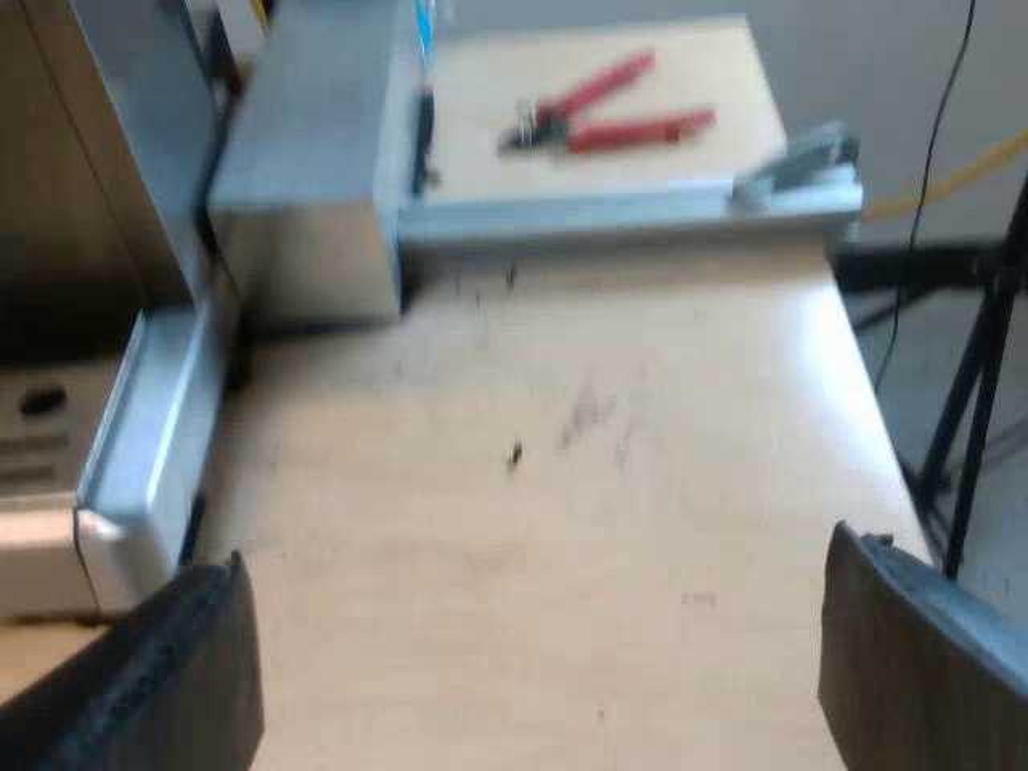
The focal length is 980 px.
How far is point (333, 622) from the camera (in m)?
0.391
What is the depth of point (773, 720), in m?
0.349
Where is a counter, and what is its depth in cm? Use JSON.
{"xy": [546, 482], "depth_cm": 43.3}
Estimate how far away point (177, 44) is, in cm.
46.7
